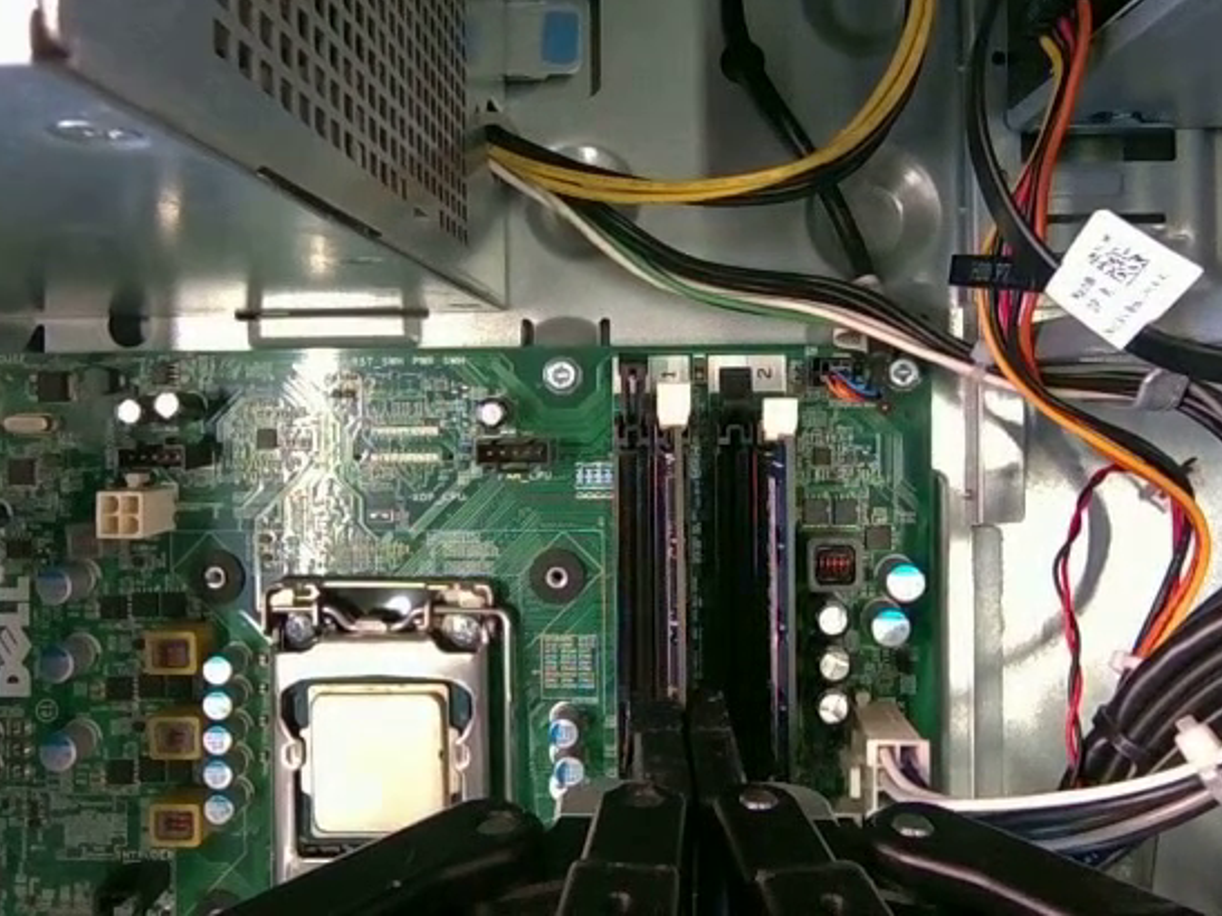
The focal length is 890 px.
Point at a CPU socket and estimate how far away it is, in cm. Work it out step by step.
Position in the image: (374, 751)
Edges: (273, 730), (510, 720)
Size in pixels = √((510 - 273)² + (730 - 720)²) = 237 px
Physical size ≈ 4.9 cm
Depth = focal length · physical size / size in pixels = 890 · 4.9 / 237 = 18.4 cm
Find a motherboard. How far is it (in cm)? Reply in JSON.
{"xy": [430, 490], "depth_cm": 19.1}
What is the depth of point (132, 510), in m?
0.185
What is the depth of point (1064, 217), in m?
0.191
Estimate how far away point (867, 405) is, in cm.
18.8
